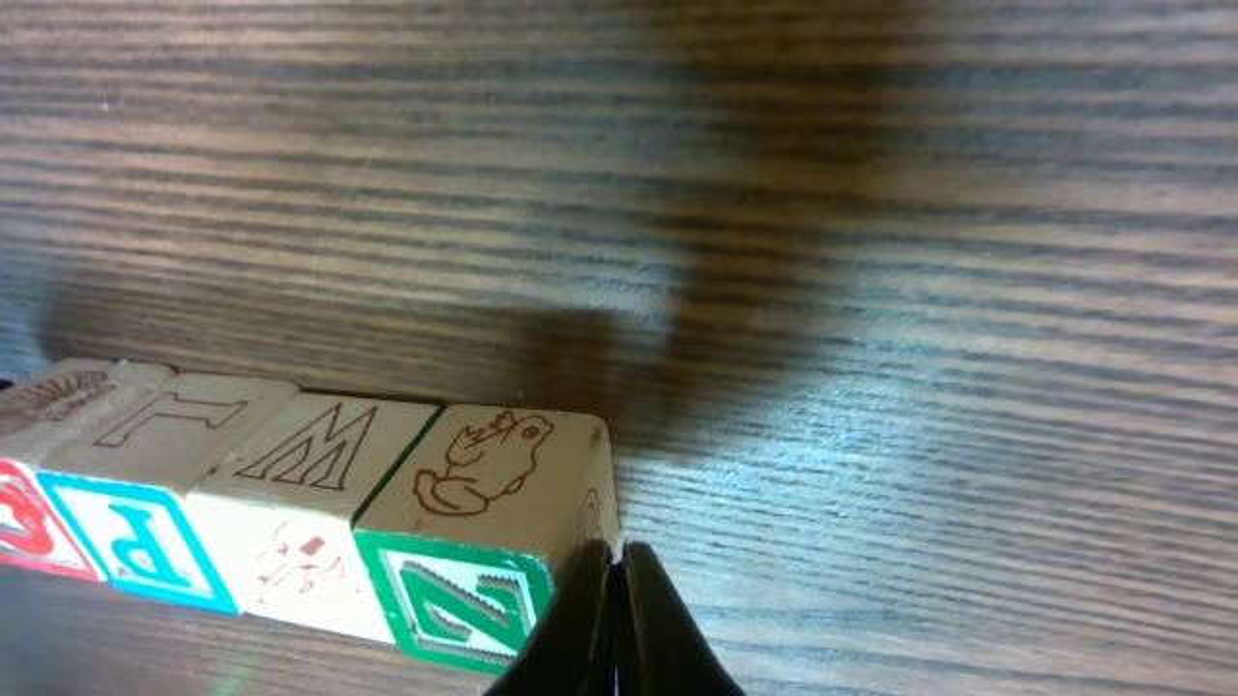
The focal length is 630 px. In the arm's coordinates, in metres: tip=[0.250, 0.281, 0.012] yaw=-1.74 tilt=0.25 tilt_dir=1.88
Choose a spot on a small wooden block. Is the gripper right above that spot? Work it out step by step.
Small wooden block: at (496, 499)
Spot straight below the gripper: (638, 484)
Gap right in the image ≈ -0.017 m
Gap up in the image ≈ 0.012 m (as if seen from straight overhead; perspective puts the point's pixel below the landing spot)
Image right, in the arm's axes = (cos(yaw), sin(yaw)) = (cos(-1.74), sin(-1.74)) = (-0.168, -0.986)
Image up, in the arm's axes = (-sin(yaw), cos(yaw)) = (0.986, -0.168)
Move = gap right · image right + gap up · image up = -0.017 · (-0.168, -0.986) + 0.012 · (0.986, -0.168) = (0.015, 0.015) m
Target = tip + move = (0.250, 0.281) + (0.015, 0.015) = (0.265, 0.296) m
Length of the move = √(0.015² + 0.015²) = 0.021 m
Lined up (within 0.02 m)? 0.021 ≥ 0.02, so no
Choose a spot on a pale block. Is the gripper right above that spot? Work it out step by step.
Pale block: at (118, 482)
Spot straight below the gripper: (638, 484)
Gap right in the image ≈ -0.079 m
Gap up in the image ≈ 0.009 m
Image right, in the arm's axes = (cos(yaw), sin(yaw)) = (cos(-1.74), sin(-1.74)) = (-0.168, -0.986)
Image up, in the arm's axes = (-sin(yaw), cos(yaw)) = (0.986, -0.168)
Move = gap right · image right + gap up · image up = -0.079 · (-0.168, -0.986) + 0.009 · (0.986, -0.168) = (0.022, 0.076) m
Target = tip + move = (0.250, 0.281) + (0.022, 0.076) = (0.272, 0.357) m
Length of the move = √(0.022² + 0.076²) = 0.079 m
Lined up (within 0.02 m)? 0.079 ≥ 0.02, so no
